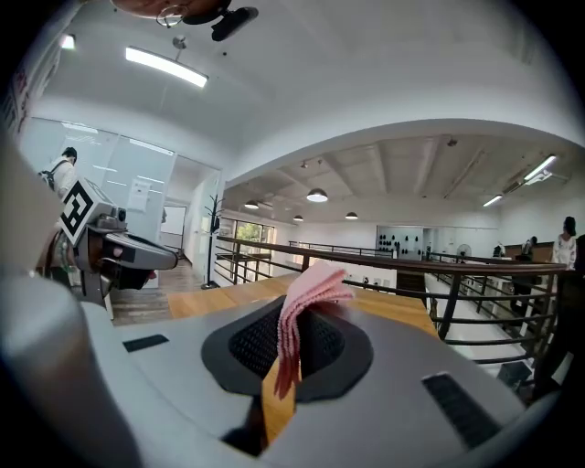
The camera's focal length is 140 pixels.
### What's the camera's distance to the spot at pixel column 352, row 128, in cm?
109.8 centimetres

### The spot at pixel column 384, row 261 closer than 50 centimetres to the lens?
no

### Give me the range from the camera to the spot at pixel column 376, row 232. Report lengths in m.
5.638 metres

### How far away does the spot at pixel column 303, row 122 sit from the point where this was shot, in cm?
151.1 centimetres

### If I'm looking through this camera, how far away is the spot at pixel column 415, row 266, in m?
0.751 metres

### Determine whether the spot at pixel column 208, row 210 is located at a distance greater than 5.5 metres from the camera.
no

